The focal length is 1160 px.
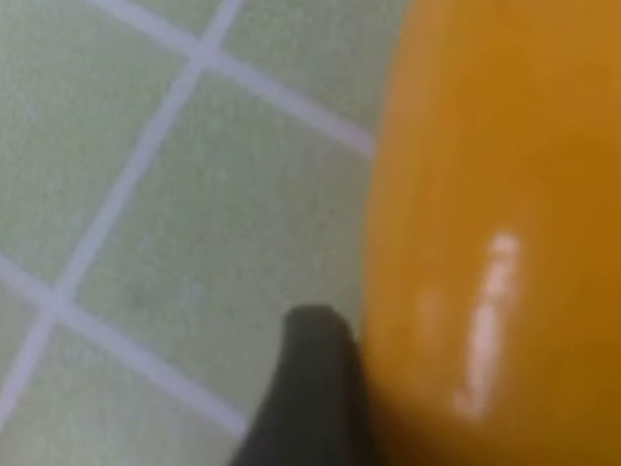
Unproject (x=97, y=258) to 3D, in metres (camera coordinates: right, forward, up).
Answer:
(-0.033, 0.177, -0.004)

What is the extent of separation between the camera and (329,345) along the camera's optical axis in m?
0.105

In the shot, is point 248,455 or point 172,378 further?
point 172,378

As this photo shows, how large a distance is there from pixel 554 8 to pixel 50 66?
105 mm

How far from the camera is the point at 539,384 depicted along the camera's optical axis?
0.091 meters

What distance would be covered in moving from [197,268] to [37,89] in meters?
0.040

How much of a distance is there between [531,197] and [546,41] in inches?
0.54

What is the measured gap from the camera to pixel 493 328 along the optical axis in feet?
0.308

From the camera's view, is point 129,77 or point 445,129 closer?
point 445,129

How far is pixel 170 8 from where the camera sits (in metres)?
0.178

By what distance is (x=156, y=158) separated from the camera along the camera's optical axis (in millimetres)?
176

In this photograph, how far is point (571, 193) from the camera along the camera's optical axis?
91 millimetres

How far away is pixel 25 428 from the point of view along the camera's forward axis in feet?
0.584

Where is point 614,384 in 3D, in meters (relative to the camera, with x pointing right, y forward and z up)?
(0.022, 0.089, -0.011)

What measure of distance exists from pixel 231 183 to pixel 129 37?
0.029 m

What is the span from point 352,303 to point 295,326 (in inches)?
2.14

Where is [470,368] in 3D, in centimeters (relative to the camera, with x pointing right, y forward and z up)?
(1.3, 9.5, -1.1)

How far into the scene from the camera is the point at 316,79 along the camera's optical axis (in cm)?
17.0

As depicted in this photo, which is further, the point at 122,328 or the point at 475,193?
the point at 122,328

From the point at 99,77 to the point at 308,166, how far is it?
1.47 inches

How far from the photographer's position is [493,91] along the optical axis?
0.099 meters
